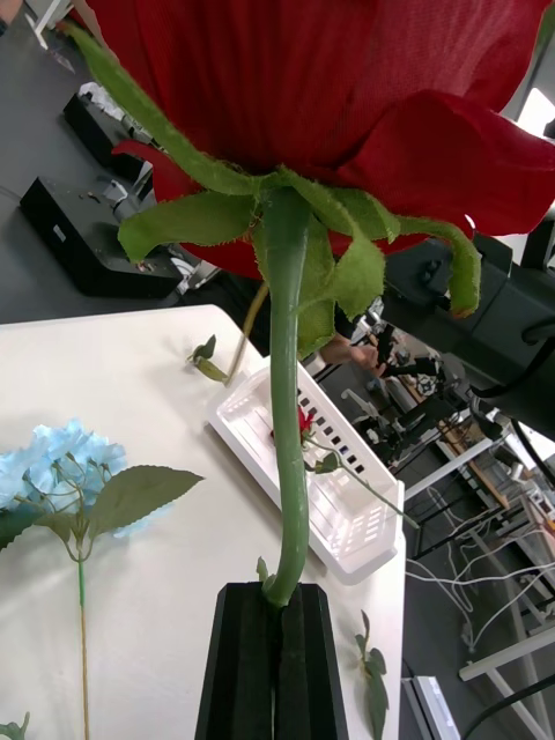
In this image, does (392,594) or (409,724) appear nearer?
(392,594)

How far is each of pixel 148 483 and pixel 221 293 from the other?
4.351ft

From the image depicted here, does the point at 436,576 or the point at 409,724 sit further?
the point at 436,576

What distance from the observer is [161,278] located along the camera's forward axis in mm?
2403

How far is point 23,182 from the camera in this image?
233.8 centimetres

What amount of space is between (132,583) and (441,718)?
204.5 cm

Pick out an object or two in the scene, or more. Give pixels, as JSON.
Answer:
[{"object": "red rose", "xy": [347, 103]}]

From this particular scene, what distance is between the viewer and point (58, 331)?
61.4 centimetres

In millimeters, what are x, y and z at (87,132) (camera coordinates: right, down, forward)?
(-1374, -1745, 3289)

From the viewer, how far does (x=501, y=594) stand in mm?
3537

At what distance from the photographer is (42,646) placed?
0.35 m

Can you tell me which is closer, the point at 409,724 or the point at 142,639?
the point at 142,639

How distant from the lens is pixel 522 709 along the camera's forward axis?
2.25 meters

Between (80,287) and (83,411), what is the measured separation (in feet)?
5.70

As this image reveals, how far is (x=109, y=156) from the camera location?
127.55 inches

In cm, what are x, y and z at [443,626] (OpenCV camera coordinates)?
(96.8, 147.4, 258.4)

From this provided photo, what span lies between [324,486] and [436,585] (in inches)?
97.70

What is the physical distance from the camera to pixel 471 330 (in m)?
0.24
